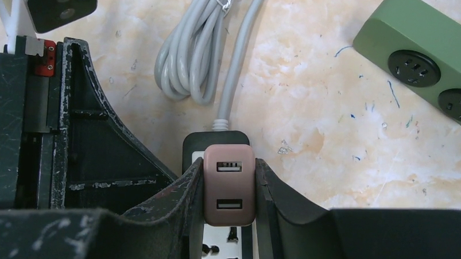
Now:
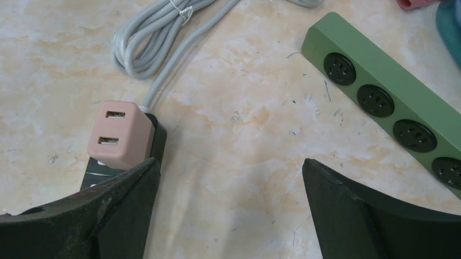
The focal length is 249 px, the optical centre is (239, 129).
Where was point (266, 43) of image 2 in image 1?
[305, 41]
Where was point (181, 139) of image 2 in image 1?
hidden
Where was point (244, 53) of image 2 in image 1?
[280, 59]
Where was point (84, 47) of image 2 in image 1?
hidden
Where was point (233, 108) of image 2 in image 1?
[279, 136]
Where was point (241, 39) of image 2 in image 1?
[273, 41]
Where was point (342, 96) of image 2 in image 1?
[414, 98]
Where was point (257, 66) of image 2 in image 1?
[299, 76]
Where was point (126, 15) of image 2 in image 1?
[127, 35]
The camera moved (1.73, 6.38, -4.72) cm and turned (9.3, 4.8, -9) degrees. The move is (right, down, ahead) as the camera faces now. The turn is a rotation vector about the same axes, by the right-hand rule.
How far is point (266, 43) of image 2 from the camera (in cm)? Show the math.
Match in image 1: (305, 41)
Lens distortion: small
Corrected for the turn = (305, 41) rotated by (-9.3, -4.8, 9) degrees = (290, 94)
Disparity in y = 94 - 43 = 51 px
Pixels from centre = 94 - 129 = -35 px
Depth = (focal length * move down - pixels from centre * move ahead) / disparity = (249 * 6.38 - (-35) * (-4.72)) / 51 = (1588.62 - 165.2) / 51 = 1423.42 / 51 = 27.9 cm
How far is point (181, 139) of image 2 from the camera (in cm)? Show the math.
Match in image 1: hidden, so can't triangulate
Depth by eye ~ 23.7 cm
